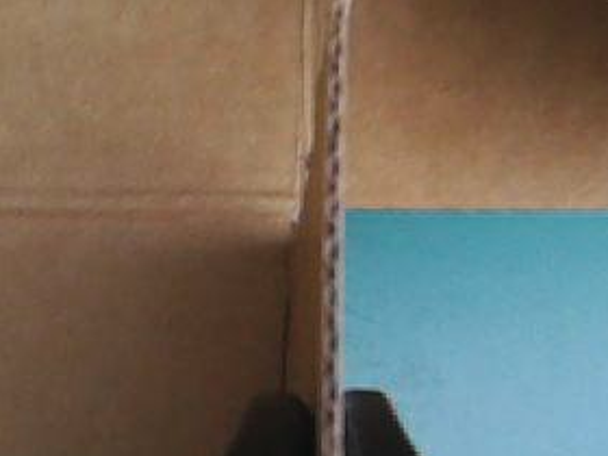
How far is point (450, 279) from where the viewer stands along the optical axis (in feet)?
1.356

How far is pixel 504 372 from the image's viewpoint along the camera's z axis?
0.415 metres

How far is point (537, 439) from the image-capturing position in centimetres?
41.5

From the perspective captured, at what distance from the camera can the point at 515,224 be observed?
438 millimetres

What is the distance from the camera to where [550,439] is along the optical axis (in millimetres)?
418

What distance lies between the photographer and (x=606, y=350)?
445 mm

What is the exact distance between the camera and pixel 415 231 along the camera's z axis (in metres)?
0.411

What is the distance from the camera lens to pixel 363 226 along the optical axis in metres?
0.400
